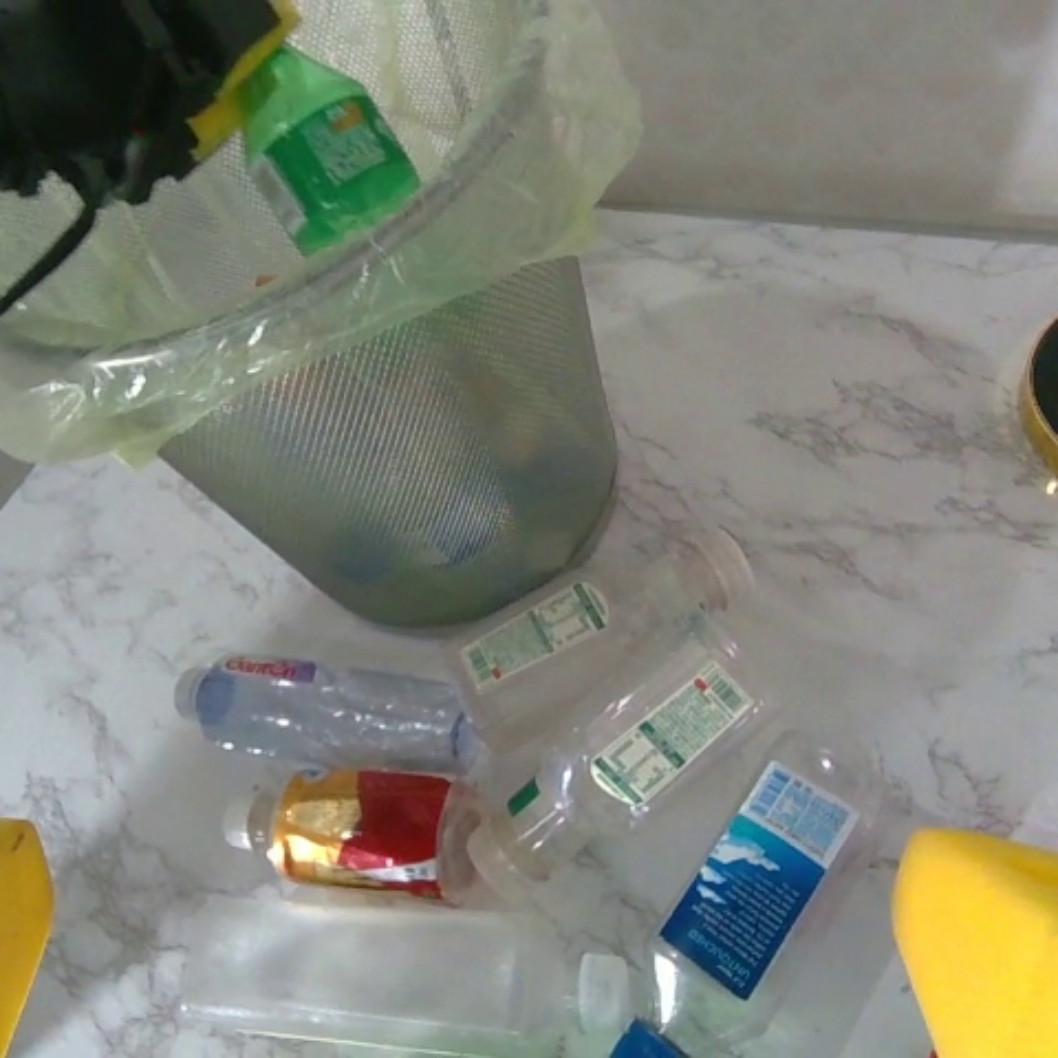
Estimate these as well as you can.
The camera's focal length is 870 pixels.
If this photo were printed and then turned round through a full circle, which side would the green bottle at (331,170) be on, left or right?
Left.
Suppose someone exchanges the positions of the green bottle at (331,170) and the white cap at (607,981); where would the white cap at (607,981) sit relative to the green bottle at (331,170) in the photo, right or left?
Left.
